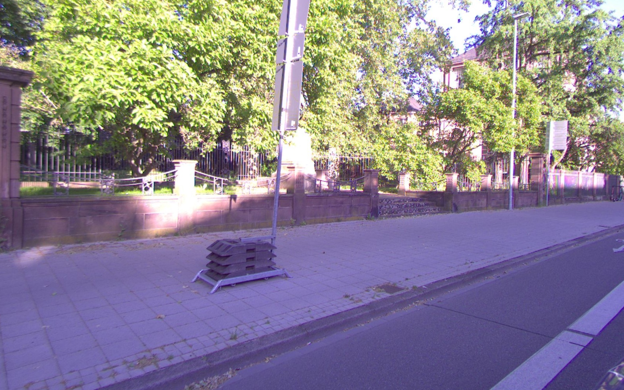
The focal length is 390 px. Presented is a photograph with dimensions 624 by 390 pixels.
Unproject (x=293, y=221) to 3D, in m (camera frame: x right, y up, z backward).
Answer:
(-0.47, -0.63, -9.81)

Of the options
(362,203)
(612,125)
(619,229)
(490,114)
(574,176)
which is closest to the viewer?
(362,203)

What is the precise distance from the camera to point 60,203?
6.49m

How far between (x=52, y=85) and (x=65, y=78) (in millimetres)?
236

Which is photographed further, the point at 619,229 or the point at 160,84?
the point at 619,229

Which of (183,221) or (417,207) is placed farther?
(417,207)

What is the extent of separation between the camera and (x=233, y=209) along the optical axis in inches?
343

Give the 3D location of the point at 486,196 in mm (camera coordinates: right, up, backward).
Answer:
(7547, -39, -16831)

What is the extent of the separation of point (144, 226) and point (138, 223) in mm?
112

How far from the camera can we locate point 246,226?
8.95m

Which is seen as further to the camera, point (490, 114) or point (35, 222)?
point (490, 114)

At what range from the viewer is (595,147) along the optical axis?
3759cm

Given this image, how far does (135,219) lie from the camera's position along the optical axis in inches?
289

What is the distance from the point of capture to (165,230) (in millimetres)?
7712

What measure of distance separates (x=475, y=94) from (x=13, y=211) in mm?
17469

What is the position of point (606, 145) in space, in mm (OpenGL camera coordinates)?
(28189, 4551, -37215)

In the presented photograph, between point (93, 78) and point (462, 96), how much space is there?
16.3 meters

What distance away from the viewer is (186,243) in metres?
7.03

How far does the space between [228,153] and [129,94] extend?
15.1 metres

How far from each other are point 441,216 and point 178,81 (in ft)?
32.2

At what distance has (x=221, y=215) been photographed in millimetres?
8517

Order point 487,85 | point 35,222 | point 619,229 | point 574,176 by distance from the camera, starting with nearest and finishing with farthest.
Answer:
point 35,222
point 619,229
point 487,85
point 574,176

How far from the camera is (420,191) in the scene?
637 inches
